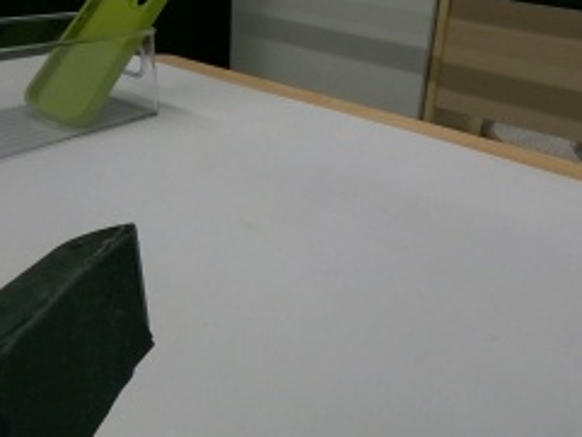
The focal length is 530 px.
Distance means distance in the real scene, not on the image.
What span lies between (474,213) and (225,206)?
16.2cm

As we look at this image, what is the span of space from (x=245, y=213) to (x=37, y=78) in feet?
0.602

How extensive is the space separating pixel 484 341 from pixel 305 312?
0.084m

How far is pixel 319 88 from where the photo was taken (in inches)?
68.17

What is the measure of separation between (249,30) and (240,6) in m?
0.084

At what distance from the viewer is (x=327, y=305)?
0.253 meters

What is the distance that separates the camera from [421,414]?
0.647 ft

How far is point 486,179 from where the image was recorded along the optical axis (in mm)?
386

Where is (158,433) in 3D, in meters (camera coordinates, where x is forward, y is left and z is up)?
(0.191, 0.046, -0.076)

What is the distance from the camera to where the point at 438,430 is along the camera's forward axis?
0.191 m

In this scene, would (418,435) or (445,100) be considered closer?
(418,435)

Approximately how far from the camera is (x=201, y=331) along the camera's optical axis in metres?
0.237

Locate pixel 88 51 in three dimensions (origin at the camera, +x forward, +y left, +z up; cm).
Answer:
(40.6, 15.0, 12.5)

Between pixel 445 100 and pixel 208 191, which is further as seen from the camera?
pixel 445 100

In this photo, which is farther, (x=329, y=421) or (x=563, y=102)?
(x=563, y=102)

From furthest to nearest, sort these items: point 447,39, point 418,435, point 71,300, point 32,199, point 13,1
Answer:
1. point 447,39
2. point 13,1
3. point 32,199
4. point 418,435
5. point 71,300

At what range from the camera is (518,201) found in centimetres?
35.5

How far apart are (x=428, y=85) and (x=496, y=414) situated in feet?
4.704

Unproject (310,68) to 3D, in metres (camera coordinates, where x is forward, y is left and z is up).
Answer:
(1.724, -0.067, 0.494)

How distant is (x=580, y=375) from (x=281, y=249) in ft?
0.528

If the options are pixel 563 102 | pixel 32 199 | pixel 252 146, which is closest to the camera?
pixel 32 199

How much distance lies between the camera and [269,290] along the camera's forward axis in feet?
0.861

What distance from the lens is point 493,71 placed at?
4.588 ft
